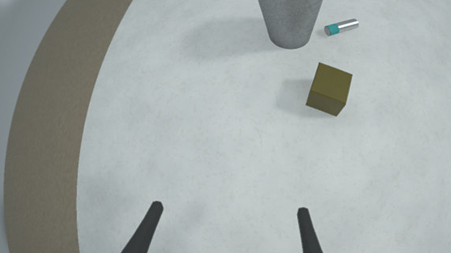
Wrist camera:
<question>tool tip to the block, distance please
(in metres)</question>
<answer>Close to 0.136m.</answer>
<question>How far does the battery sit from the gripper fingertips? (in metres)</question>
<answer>roughly 0.247m</answer>
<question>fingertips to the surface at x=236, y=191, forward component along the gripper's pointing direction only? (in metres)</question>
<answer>The surface at x=236, y=191: 0.074m.</answer>
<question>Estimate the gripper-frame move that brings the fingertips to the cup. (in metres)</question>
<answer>0.044m to the right, 0.117m up and 0.115m forward from the fingertips.</answer>
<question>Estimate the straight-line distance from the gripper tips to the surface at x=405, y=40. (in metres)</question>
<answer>About 0.322m straight-line.</answer>
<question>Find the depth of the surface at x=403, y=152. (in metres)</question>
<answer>0.177m from the camera.</answer>
